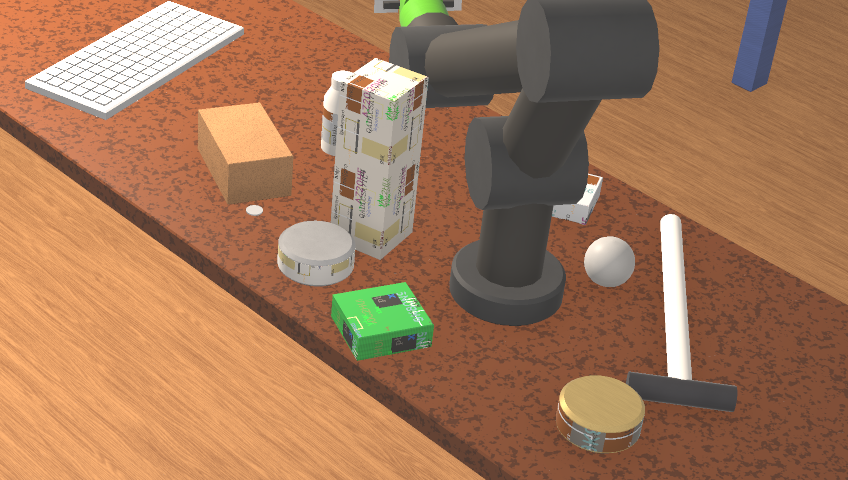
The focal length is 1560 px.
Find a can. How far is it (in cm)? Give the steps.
Location: (600, 414)
Opposite edges: (558, 405), (642, 423)
Size in pixels = sqrt((642 - 558)^2 + (423 - 405)^2) = 86 px
Real size ≈ 8.3 cm
Distance from the camera = focal length * real size / size in pixels = 1560 * 8.3 / 86 = 150.6 cm
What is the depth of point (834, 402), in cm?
162.0
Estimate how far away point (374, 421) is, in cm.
251.2
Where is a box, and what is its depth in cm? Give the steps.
Location: (378, 155)
Opposite edges: (366, 253), (386, 62)
Size in pixels = sqrt((386 - 366)^2 + (253 - 62)^2) = 192 px
Real size ≈ 21.7 cm
Distance from the camera = focal length * real size / size in pixels = 1560 * 21.7 / 192 = 176.3 cm
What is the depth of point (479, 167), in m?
1.613
